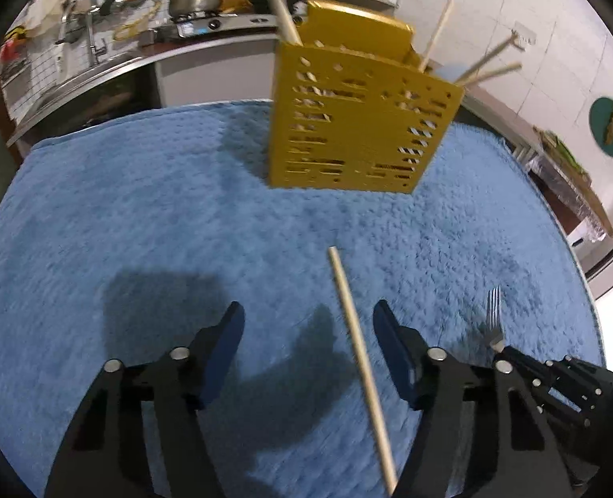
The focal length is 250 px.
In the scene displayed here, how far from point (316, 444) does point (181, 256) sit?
158 millimetres

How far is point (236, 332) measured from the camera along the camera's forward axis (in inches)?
3.99

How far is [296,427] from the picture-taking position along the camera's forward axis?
119mm

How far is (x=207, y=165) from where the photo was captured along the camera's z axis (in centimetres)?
22.3

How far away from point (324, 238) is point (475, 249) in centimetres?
16.7

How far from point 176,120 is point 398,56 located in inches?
11.11

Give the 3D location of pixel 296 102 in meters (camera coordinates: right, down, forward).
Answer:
(-0.007, -0.102, 0.151)

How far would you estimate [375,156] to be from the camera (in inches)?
7.89

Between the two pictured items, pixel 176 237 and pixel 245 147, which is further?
pixel 245 147

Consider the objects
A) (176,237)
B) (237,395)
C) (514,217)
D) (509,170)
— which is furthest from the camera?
(509,170)

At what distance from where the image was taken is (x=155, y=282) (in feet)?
0.502

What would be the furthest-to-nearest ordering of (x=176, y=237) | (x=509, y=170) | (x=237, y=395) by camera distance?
1. (x=509, y=170)
2. (x=176, y=237)
3. (x=237, y=395)

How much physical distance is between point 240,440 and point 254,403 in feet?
0.088

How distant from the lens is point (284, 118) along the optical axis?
16.1 cm

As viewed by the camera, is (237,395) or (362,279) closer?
(237,395)

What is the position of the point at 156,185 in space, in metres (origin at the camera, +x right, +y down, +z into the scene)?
(-0.145, -0.060, 0.200)

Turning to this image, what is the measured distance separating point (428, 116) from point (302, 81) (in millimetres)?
107

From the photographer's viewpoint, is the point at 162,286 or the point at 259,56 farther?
the point at 259,56

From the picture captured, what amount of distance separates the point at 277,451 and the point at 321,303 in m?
0.104

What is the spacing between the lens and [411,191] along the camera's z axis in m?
0.244

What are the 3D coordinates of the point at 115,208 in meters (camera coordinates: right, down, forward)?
(-0.181, -0.038, 0.180)

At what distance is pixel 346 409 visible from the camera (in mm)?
128

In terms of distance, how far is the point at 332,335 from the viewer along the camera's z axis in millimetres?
154
